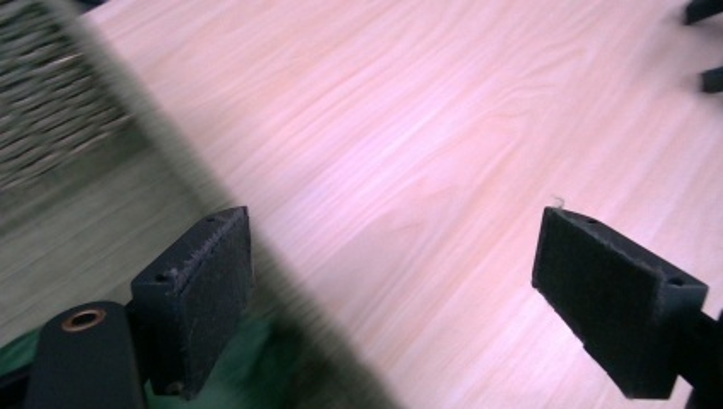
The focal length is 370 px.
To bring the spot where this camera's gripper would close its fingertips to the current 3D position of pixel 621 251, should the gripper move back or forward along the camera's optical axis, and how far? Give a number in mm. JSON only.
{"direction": "back", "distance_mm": 43}

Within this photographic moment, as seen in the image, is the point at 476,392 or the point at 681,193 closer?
the point at 476,392

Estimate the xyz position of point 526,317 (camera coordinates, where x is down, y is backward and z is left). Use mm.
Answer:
(75, -244, -109)

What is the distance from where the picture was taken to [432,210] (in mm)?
273

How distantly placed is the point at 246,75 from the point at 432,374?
0.28m

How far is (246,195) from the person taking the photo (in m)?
0.28

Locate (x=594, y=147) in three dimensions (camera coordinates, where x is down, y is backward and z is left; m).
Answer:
(-0.047, -0.299, -0.189)

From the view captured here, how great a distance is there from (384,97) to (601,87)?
0.19 m

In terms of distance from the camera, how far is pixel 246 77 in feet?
1.05

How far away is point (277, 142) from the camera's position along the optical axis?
29.4 cm

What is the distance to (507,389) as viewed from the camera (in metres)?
0.23

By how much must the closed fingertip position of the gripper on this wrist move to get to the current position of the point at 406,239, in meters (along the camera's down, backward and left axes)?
(0.017, -0.150, -0.022)

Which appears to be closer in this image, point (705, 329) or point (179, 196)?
point (705, 329)

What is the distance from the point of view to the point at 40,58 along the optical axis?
0.706 feet

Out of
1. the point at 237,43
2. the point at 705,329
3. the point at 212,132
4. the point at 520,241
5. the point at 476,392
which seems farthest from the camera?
the point at 237,43

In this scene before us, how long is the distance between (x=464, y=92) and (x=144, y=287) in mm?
306

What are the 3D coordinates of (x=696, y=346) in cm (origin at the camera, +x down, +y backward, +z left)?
(2.4, -6.1, -5.6)

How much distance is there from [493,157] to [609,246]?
0.758ft

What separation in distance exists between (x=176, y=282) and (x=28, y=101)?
0.828 ft

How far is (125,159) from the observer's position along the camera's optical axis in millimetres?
276

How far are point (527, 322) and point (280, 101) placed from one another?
251 millimetres

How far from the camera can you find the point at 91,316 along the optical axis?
62 millimetres

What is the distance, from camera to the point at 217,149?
0.29m

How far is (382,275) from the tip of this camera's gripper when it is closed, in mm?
145

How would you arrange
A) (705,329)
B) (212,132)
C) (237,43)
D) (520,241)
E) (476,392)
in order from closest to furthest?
1. (705,329)
2. (476,392)
3. (520,241)
4. (212,132)
5. (237,43)

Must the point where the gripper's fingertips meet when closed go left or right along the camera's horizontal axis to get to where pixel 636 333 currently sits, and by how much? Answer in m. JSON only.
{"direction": "right", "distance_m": 0.040}

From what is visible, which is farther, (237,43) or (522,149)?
(237,43)
